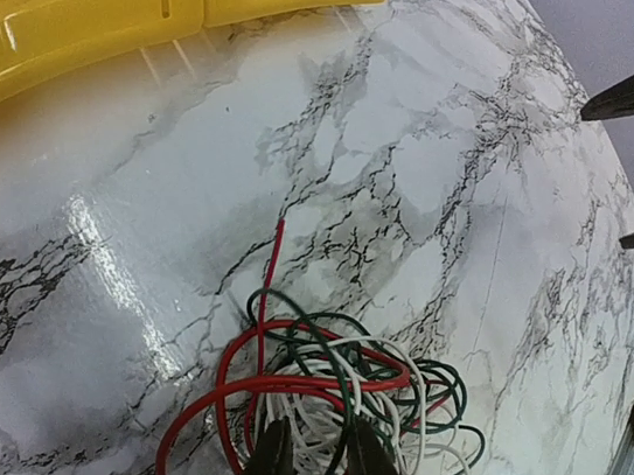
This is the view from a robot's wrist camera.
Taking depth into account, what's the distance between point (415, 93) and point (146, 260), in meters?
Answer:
0.182 meters
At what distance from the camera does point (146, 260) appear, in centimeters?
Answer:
13.5 centimeters
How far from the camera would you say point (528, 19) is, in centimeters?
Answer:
38.3 centimeters
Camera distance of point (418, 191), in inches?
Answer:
8.1 inches
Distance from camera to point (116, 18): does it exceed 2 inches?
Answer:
yep
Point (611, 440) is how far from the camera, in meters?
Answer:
0.268 meters
